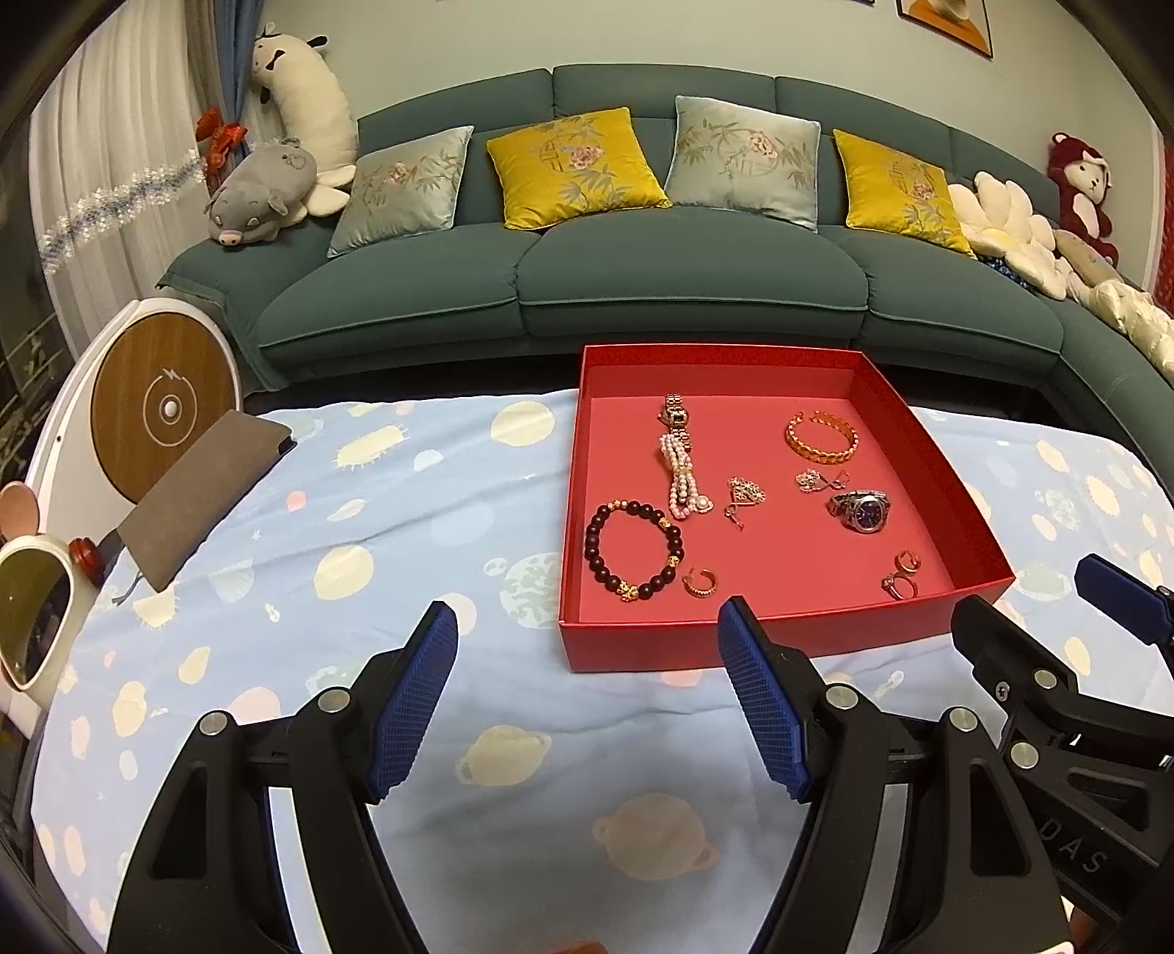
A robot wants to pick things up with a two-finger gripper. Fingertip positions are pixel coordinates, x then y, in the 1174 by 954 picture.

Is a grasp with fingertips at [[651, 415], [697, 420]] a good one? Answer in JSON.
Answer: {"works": true}

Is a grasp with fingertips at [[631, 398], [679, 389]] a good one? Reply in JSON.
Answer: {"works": false, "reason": "misses"}

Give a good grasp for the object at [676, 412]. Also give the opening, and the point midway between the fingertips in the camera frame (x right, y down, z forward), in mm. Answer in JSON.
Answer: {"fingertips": [[647, 420], [696, 415]], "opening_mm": 39, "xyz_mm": [63, -57, 340]}

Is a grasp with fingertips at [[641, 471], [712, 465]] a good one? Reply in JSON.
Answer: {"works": true}

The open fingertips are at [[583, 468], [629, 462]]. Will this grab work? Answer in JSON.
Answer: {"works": false, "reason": "misses"}

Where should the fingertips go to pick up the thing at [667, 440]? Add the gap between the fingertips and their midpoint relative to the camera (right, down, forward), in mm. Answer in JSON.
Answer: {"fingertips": [[640, 476], [718, 471]], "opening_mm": 52, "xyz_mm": [59, -13, 294]}

